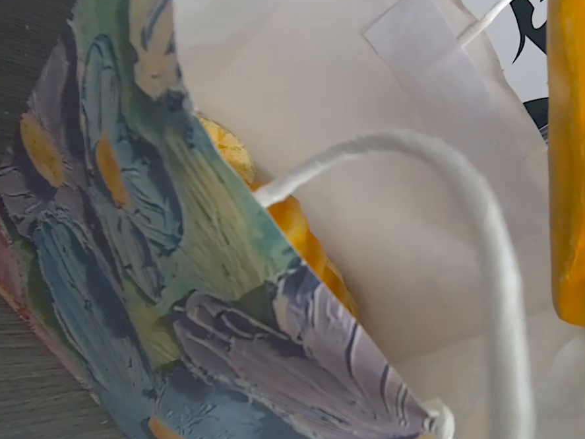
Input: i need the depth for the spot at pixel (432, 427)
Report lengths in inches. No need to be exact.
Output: 4 inches
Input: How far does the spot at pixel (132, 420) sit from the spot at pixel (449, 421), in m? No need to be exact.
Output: 0.22 metres
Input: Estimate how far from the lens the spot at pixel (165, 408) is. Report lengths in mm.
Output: 226 millimetres
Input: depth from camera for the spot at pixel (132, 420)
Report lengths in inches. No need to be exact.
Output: 11 inches
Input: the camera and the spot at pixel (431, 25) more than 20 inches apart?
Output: nope
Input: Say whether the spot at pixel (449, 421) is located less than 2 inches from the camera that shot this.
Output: nope
